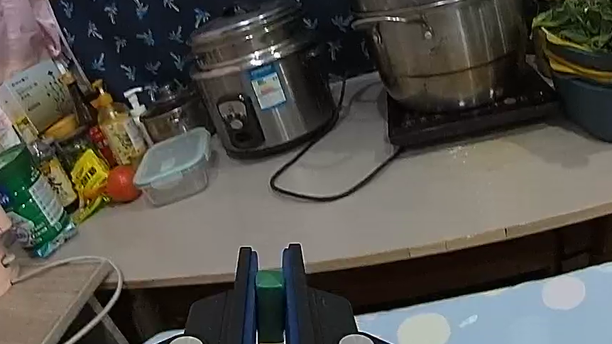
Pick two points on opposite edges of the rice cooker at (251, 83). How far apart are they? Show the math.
Physical size: about 24.3 cm
Edges: (205, 104), (324, 52)
Apparent size = sqrt((324 - 205)^2 + (104 - 52)^2) = 130 px
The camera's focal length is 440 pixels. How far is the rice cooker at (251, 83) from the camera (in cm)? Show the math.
Depth = focal length * physical size / apparent size = 440 * 24.3 / 130 = 82.2 cm
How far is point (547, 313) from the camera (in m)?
0.349
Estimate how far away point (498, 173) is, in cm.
53.5
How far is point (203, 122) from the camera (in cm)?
103.8
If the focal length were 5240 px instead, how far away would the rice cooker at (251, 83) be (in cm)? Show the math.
Depth = focal length * physical size / apparent size = 5240 * 24.3 / 130 = 979.5 cm
